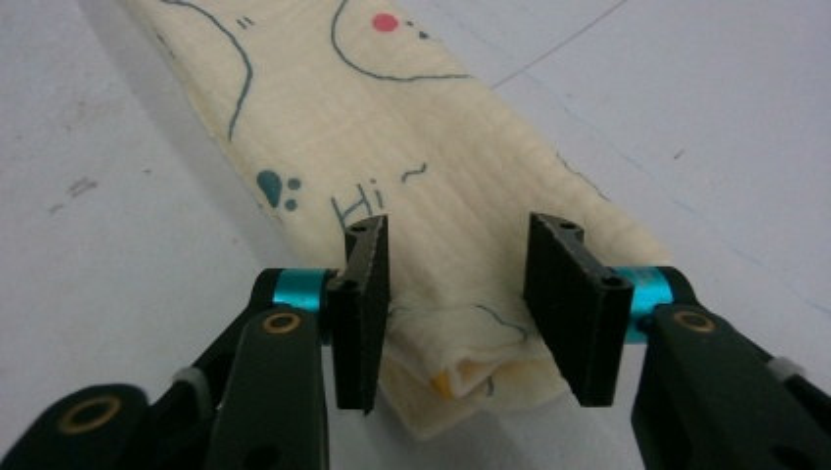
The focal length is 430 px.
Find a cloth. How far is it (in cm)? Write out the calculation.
Position in the image: (361, 132)
Opposite edges: (286, 235), (495, 96)
Size in the image = √((495 − 286)² + (235 − 96)²) = 251 px
Actual size ≈ 6.8 cm
Distance from the camera = focal length × actual size / size in the image = 430 × 6.8 / 251 = 11.6 cm
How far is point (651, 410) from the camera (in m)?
0.06
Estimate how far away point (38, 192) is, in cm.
13.4
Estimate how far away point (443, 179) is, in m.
0.11
